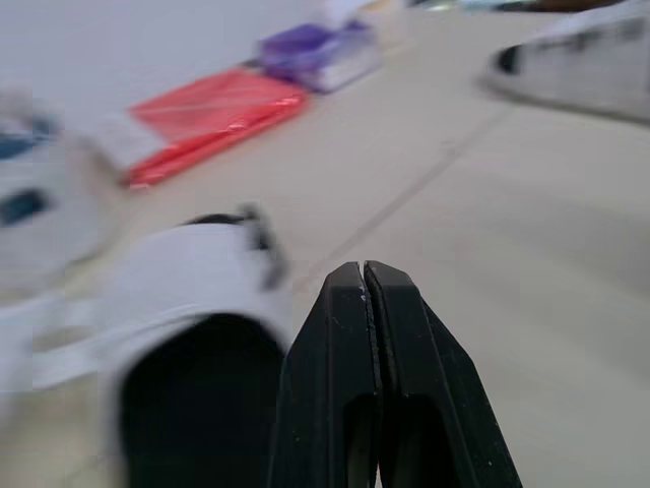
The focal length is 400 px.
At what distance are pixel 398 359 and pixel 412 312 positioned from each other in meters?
0.011

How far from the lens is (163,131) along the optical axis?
43.3 centimetres

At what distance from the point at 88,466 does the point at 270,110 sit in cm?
36.3

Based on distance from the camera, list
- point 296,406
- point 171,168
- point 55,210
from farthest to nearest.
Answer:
1. point 171,168
2. point 55,210
3. point 296,406

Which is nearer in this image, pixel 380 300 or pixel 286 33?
pixel 380 300

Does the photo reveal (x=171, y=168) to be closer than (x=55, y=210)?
No

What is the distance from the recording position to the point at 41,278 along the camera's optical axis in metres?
0.287

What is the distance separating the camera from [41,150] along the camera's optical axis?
27.5 cm

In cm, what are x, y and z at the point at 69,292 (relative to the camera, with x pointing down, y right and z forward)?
(3.2, -18.0, 27.8)

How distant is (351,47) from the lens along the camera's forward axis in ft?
1.615

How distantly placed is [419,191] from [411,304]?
0.799 feet

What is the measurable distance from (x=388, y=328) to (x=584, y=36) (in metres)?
0.364

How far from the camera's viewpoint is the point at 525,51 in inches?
13.62

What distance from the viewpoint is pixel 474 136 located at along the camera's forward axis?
0.353 meters

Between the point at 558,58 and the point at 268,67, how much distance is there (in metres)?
0.329

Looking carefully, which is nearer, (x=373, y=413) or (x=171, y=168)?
(x=373, y=413)

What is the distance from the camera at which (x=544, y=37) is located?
0.335 m

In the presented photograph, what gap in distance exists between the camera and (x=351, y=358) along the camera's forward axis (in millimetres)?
62

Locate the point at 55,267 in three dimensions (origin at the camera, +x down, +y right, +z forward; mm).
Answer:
(16, -200, 293)

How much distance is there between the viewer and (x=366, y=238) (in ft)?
0.894

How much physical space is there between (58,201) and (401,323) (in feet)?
0.999

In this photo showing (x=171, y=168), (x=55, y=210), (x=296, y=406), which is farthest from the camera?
(x=171, y=168)

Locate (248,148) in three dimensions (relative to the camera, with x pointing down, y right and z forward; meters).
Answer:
(-0.100, -0.081, 0.413)
